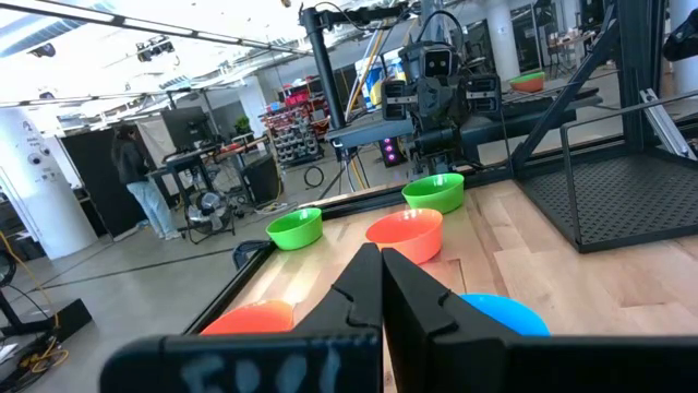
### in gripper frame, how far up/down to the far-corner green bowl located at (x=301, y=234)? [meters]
0.166 m down

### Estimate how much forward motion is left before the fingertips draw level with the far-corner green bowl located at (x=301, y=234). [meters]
0.369 m

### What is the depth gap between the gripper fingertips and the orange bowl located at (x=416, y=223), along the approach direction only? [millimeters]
325 mm

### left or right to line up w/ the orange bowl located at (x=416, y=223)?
right

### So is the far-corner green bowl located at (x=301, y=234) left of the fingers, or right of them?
left

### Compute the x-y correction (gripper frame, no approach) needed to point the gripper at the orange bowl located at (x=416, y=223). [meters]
0.072 m right, then 0.130 m down

